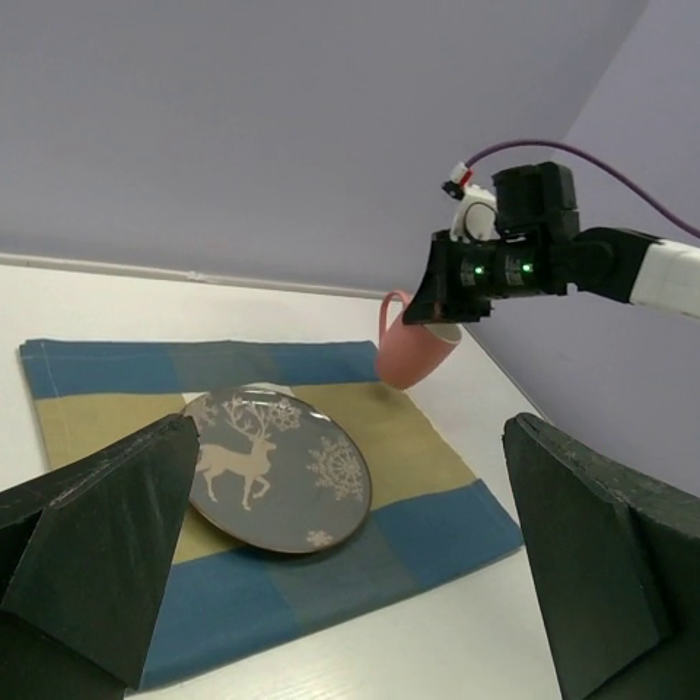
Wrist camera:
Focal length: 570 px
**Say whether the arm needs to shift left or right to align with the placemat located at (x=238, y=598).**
left

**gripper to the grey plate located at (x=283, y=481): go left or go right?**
left

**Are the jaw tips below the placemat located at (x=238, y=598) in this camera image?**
no

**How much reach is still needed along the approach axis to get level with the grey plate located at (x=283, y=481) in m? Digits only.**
0.184

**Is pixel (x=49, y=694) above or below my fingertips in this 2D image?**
below

